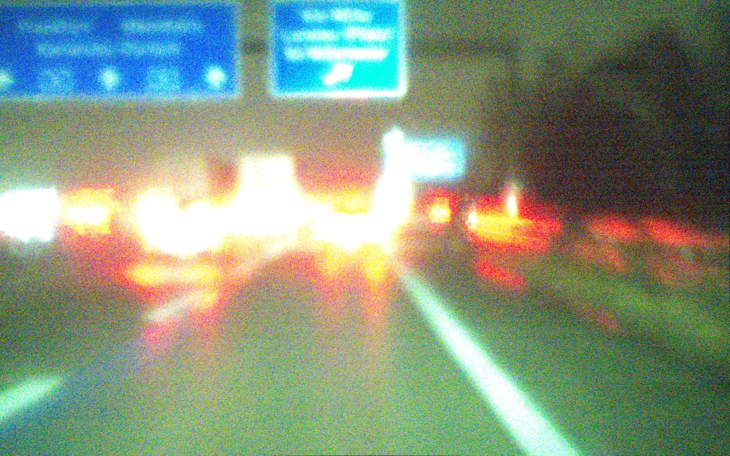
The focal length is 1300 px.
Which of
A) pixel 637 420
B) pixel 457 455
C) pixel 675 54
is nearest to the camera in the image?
pixel 457 455

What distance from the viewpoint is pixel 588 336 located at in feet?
50.8

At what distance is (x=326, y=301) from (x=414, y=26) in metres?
10.2

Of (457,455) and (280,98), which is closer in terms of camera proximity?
(457,455)

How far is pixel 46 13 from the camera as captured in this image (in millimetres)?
45949

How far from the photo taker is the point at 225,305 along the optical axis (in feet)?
152

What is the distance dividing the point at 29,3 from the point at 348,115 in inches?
468

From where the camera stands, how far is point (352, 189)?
4633cm

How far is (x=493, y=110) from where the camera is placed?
45892 millimetres

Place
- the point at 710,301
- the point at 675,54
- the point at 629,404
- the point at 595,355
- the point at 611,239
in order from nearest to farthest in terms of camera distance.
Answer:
the point at 629,404 < the point at 595,355 < the point at 710,301 < the point at 611,239 < the point at 675,54

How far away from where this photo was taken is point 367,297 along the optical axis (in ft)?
152

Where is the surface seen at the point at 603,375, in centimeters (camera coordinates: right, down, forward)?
(217, 137, 1176)

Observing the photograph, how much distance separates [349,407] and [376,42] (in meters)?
37.1

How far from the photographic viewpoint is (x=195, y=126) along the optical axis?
4609 centimetres

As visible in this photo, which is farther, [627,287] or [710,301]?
[627,287]

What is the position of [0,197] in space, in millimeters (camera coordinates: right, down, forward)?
(-12784, -897, 45956)

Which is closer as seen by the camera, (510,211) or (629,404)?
(629,404)

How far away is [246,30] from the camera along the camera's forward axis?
151 ft

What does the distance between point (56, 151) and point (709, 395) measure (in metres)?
38.4

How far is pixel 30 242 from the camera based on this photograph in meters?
46.2

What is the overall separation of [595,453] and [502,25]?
3876 centimetres

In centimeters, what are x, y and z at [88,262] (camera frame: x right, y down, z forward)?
(-977, 138, 4632)

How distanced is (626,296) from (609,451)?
1250 cm
